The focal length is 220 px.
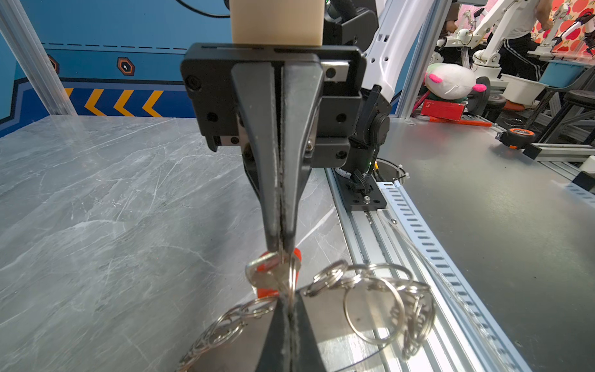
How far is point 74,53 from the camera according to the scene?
0.544m

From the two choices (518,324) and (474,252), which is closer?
(518,324)

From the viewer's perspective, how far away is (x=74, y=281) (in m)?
0.234

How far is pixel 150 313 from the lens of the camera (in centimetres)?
21.8

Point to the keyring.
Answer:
(414, 307)

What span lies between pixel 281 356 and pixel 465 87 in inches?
30.16

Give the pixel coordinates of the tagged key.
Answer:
(267, 277)

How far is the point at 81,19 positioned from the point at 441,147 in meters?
0.936

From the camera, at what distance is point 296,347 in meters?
0.065

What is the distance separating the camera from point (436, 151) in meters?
0.532

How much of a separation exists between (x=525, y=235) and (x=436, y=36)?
481 mm

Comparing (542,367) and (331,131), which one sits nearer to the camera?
(331,131)

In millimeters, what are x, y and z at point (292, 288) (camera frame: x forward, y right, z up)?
(90, -2, -40)

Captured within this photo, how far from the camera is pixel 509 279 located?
281mm

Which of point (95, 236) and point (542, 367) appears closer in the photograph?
point (542, 367)

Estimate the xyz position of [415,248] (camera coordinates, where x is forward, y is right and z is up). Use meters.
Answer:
(0.306, 0.161, -0.080)

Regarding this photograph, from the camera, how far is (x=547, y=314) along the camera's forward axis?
0.252 meters

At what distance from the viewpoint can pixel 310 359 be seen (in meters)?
0.061

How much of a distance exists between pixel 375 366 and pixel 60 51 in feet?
2.982
